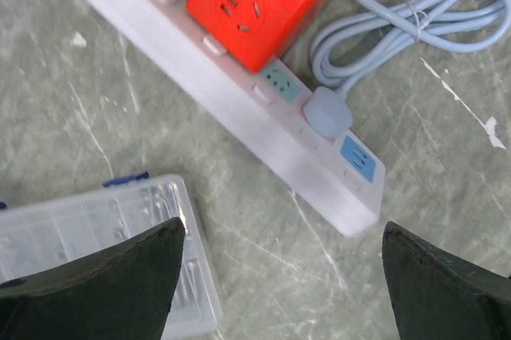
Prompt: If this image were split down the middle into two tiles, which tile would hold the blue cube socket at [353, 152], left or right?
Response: right

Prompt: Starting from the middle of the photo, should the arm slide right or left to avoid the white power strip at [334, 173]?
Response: left

